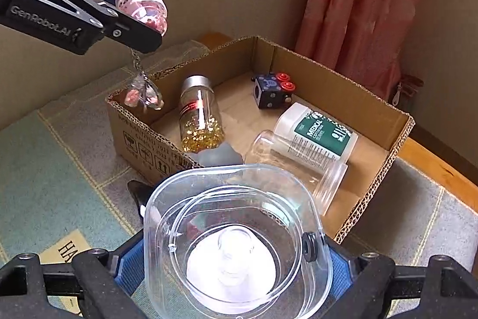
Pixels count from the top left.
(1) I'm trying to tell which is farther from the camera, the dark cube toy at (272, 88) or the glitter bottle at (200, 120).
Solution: dark cube toy
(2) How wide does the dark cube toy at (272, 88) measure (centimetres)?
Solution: 5.3
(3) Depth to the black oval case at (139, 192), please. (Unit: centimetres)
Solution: 31.3
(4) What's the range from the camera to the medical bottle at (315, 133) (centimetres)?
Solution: 32.5
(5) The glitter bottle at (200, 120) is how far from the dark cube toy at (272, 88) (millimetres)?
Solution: 127
